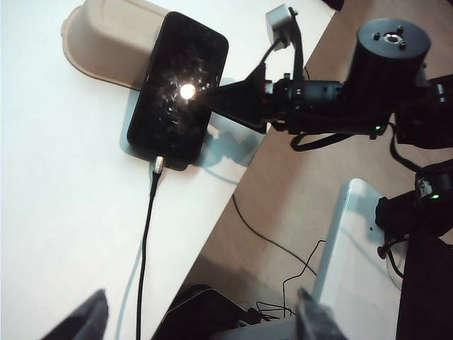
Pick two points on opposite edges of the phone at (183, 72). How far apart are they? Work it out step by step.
True span ≈ 16.4 cm
Opposite edges: (159, 154), (199, 23)
Span in the image = √((199 − 159)² + (154 − 23)²) = 137 px
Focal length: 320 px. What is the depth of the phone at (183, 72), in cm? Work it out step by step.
Depth = focal length × true span / span in the image = 320 × 16.4 / 137 = 38.3 cm
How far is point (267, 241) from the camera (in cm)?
135.7
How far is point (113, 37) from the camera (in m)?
0.346
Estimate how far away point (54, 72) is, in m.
0.350
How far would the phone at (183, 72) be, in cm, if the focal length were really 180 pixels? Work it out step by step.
Depth = focal length × true span / span in the image = 180 × 16.4 / 137 = 21.5 cm
